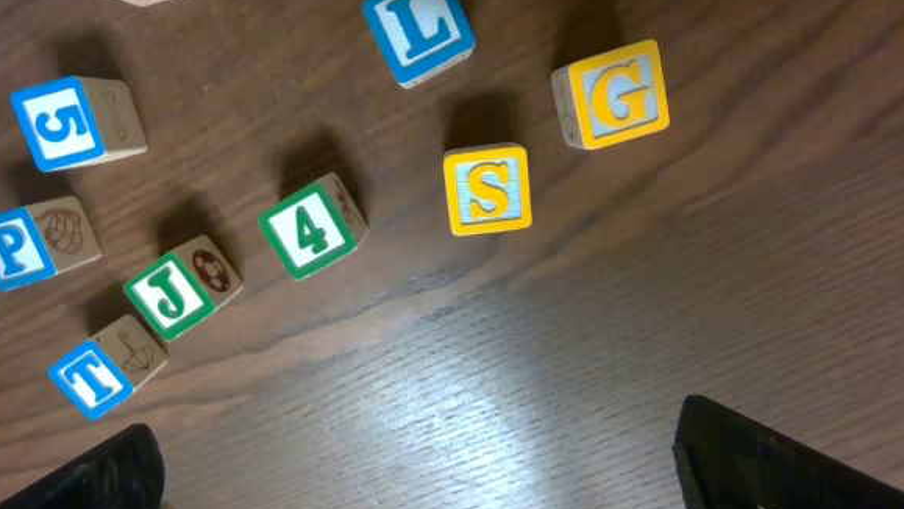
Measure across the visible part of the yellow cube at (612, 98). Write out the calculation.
True span ≈ 3.0 cm
Edge pixels: (600, 54), (624, 140)
Apparent span = √((624 - 600)² + (140 - 54)²) = 89 px
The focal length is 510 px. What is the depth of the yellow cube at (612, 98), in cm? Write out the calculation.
Distance = focal length · true span / apparent span = 510 · 3.0 / 89 = 17.2 cm
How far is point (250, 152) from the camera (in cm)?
21.8
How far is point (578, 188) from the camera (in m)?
0.212
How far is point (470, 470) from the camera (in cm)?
25.5
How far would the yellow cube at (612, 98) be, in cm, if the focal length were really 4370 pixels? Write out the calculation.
Distance = focal length · true span / apparent span = 4370 · 3.0 / 89 = 147.3 cm
